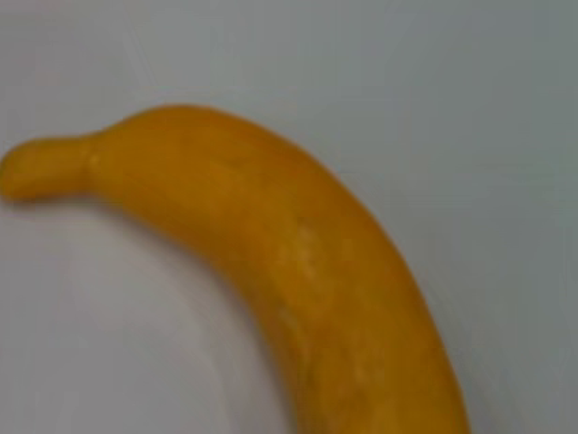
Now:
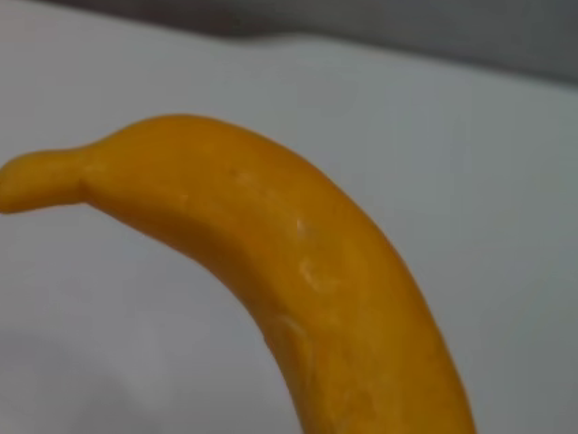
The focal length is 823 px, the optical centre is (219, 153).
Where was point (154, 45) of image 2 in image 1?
out of view
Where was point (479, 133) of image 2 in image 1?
out of view
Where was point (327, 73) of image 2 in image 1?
out of view
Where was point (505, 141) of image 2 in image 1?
out of view
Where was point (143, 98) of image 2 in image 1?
out of view
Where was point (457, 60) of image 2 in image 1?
out of view
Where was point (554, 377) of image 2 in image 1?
[355, 25]
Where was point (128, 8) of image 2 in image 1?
out of view
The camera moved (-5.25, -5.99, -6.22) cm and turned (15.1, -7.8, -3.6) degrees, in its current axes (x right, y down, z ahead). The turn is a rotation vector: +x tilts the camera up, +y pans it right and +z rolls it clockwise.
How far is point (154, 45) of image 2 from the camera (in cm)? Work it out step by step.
Match in image 1: out of view, so can't triangulate
Estimated depth ≈ 50.2 cm
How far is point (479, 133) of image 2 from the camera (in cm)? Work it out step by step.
Match in image 1: out of view, so can't triangulate
Estimated depth ≈ 45.9 cm
